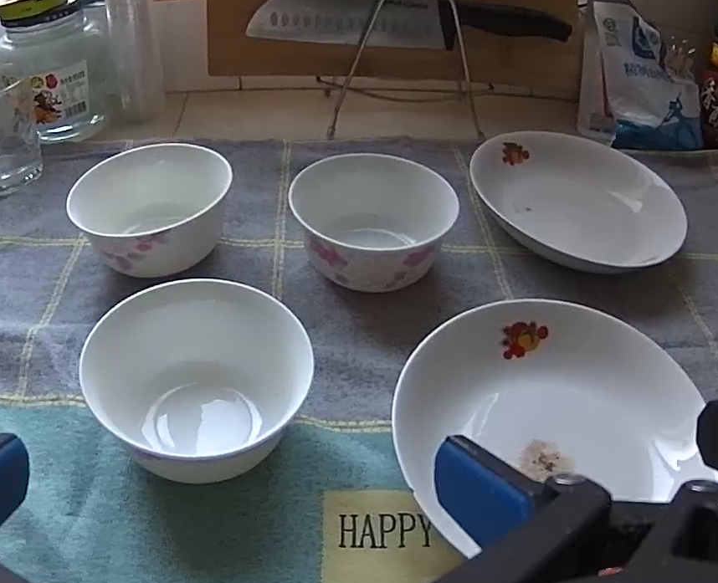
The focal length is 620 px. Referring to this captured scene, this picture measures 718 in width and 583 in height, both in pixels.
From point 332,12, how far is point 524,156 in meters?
0.209

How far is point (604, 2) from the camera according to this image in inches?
22.27

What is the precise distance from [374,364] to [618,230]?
0.249 meters

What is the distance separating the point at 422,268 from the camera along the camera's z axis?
0.390m

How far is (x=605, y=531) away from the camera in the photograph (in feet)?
0.300

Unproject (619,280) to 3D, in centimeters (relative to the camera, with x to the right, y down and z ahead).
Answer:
(19.4, -0.7, 43.4)

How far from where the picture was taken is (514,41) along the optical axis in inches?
21.31

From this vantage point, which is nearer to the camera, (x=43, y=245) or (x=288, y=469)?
(x=288, y=469)

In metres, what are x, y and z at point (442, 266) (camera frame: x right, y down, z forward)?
(0.058, -0.017, 0.433)

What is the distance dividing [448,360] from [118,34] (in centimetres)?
43.1

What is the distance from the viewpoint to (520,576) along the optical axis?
7.2cm

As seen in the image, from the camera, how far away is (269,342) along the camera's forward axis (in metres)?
0.318

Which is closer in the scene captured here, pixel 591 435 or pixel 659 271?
pixel 591 435

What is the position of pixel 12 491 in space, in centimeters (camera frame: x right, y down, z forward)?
(-7.1, 4.3, 11.1)

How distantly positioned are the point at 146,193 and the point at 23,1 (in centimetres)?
23.3

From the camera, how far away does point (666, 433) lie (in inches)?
12.31

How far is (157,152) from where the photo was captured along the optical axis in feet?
1.412

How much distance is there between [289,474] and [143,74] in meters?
0.434

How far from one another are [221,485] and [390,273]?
16.0cm

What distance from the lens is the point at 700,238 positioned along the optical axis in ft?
1.589

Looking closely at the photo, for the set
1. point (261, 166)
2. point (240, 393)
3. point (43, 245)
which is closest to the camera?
point (240, 393)

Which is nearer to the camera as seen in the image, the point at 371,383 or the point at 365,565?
the point at 365,565

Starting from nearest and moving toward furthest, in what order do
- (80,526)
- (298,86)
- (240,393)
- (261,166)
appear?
(80,526)
(240,393)
(261,166)
(298,86)
